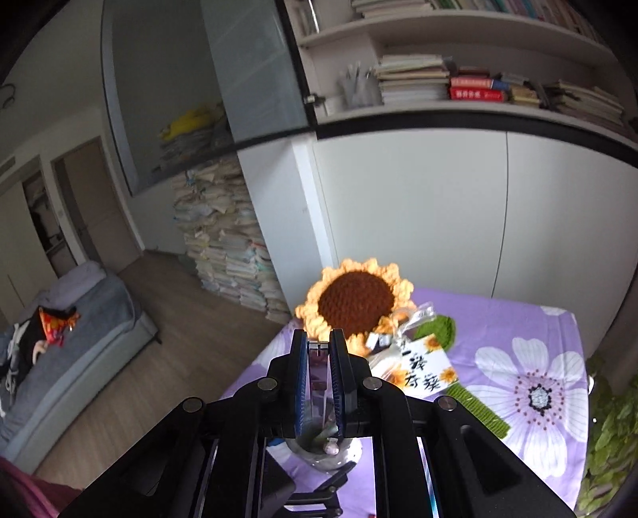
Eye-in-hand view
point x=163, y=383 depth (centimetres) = 100.8
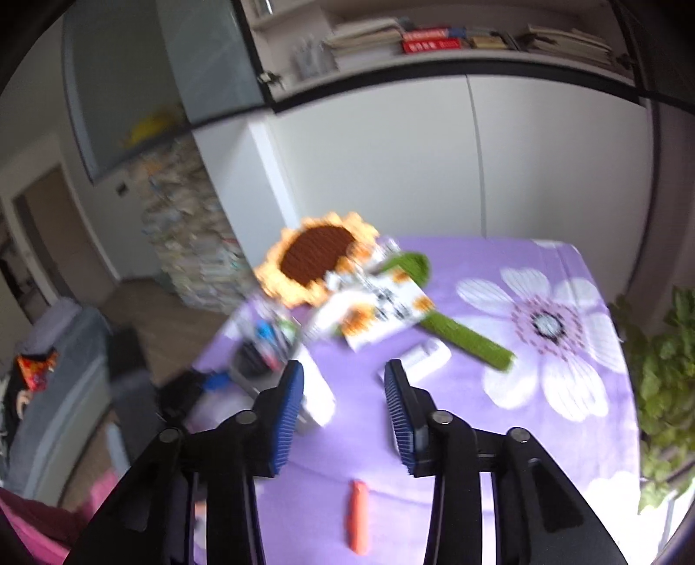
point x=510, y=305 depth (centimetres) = 30.2
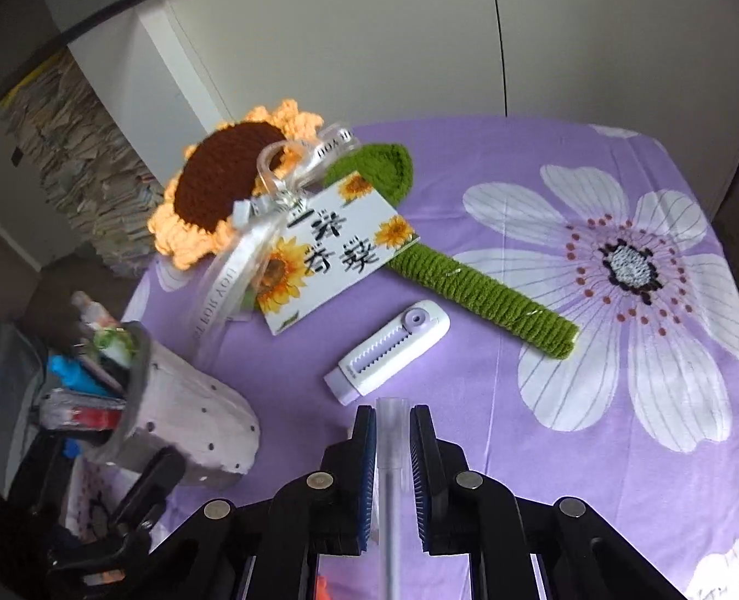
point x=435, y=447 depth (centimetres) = 8.7
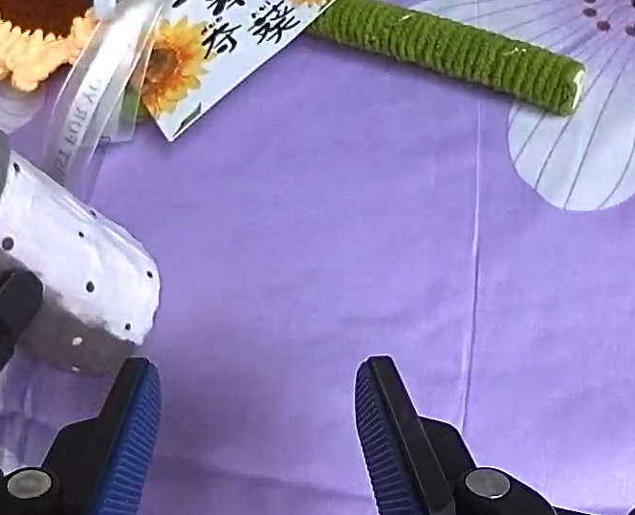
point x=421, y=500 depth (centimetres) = 7.9
